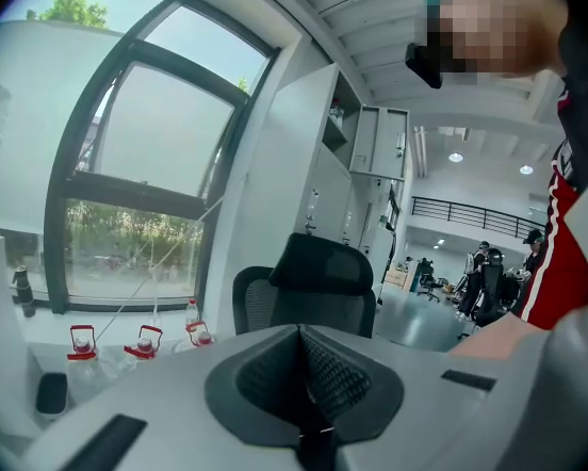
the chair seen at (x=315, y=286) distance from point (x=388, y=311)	263.8 centimeters.
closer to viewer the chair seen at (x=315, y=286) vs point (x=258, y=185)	The chair seen at (x=315, y=286).
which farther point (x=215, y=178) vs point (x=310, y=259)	Point (x=215, y=178).
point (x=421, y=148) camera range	443.5 centimeters.
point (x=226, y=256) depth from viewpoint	83.5 centimeters.
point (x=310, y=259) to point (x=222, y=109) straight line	124.4 centimeters.
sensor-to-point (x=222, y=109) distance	96.5 centimeters.
